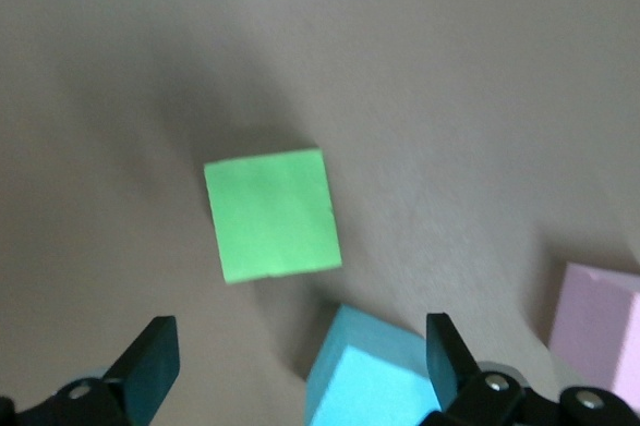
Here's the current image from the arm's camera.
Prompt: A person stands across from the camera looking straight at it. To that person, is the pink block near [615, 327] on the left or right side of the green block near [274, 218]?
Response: left

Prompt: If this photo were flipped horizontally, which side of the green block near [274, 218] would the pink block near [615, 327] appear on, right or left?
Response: left

